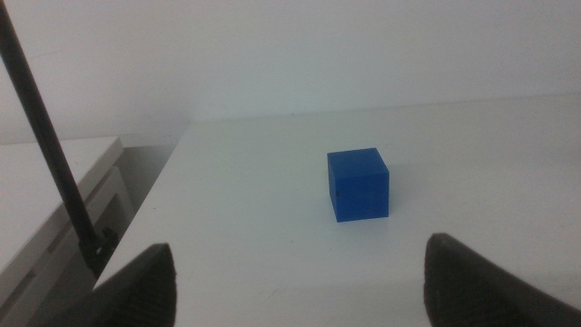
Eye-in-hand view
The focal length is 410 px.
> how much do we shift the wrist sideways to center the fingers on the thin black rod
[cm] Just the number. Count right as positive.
-26.3
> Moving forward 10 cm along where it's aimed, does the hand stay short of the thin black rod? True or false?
true
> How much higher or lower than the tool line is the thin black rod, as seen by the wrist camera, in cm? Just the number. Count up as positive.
+2.4
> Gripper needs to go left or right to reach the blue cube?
right
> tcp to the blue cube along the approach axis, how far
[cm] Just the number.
25.3
